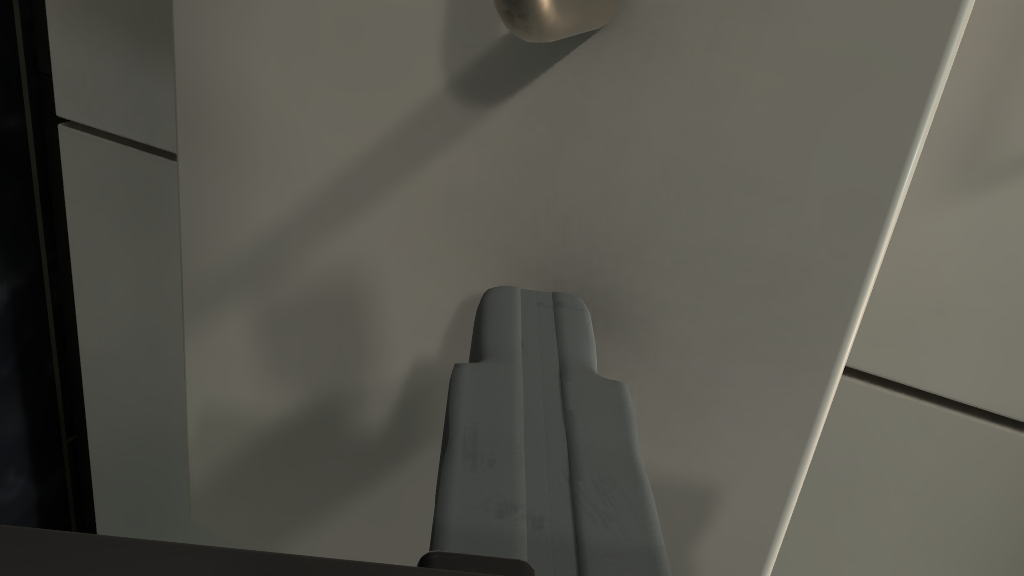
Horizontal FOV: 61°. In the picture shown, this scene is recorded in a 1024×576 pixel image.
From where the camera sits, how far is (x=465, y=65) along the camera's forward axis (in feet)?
0.547

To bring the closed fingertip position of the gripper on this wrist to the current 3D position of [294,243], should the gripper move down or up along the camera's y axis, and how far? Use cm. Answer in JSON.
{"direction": "up", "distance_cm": 1.9}

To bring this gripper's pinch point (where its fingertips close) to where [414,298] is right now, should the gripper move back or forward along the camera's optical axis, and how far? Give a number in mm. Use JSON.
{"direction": "forward", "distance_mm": 27}

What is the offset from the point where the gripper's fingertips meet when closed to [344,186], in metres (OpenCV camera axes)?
(-0.040, -0.031, 0.024)

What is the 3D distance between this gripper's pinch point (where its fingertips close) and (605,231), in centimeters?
2.5

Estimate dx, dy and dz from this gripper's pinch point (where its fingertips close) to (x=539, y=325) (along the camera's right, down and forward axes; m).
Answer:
(0.002, -0.003, -0.017)

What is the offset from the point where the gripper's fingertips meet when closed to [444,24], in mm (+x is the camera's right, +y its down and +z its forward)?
(-16, -60, 1)

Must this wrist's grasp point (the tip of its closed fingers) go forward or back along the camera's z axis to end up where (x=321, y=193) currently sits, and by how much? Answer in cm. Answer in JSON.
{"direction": "forward", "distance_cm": 2.8}

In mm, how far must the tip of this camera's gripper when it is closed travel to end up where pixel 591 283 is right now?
18

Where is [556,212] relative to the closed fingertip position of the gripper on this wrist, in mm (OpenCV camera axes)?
(6, -24, 5)

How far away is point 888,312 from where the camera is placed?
386 mm

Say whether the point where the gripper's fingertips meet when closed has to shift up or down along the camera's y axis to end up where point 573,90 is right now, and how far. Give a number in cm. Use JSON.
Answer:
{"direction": "up", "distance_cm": 4.5}

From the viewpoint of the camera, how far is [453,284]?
18.6 cm

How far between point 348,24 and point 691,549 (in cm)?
13.1

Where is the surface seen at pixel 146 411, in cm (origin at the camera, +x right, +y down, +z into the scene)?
(-27.0, 9.1, 63.6)

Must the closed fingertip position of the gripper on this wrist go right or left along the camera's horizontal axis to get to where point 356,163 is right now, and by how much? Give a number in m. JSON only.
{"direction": "left", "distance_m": 0.037}

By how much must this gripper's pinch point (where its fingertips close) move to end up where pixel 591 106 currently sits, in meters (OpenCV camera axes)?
(0.012, -0.042, -0.006)

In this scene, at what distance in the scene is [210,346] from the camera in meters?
0.225

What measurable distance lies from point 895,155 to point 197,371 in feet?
0.584
